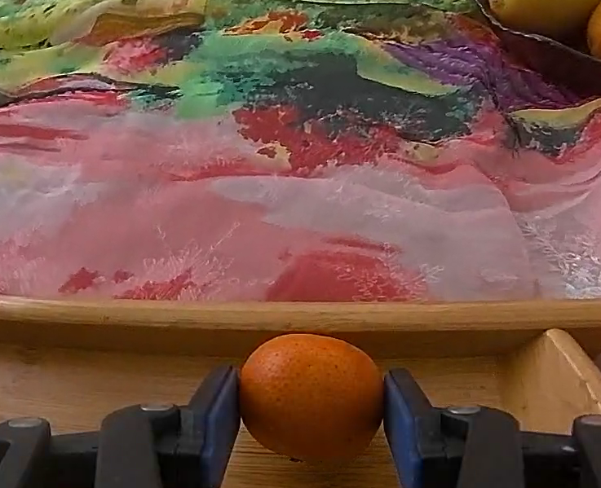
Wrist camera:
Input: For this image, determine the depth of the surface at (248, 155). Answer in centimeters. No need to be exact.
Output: Looks like 28 centimeters.
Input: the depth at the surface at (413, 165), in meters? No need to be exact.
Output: 0.26 meters.
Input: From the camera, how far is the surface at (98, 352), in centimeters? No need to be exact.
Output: Roughly 20 centimeters from the viewpoint.
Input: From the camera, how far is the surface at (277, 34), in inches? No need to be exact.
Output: That's 14 inches.
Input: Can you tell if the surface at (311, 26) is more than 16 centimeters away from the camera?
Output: yep
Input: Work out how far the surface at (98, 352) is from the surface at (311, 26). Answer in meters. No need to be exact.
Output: ~0.24 meters
